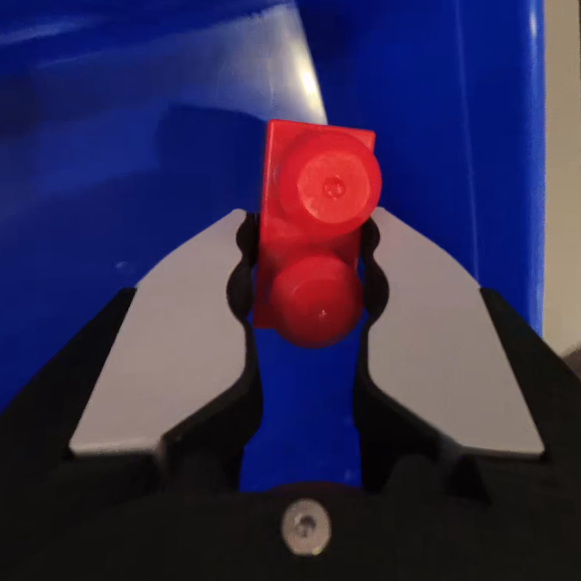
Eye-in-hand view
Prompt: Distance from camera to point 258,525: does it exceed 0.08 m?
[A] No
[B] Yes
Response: A

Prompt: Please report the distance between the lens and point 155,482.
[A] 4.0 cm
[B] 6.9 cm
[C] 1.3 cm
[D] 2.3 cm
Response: B

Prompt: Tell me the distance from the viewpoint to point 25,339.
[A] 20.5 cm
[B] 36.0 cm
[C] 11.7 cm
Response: A

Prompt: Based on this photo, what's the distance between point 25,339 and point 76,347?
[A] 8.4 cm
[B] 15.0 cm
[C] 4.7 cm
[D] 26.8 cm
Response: B

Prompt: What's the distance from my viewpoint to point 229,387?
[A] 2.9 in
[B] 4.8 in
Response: A

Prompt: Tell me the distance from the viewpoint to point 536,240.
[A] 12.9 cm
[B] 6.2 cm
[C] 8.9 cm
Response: A

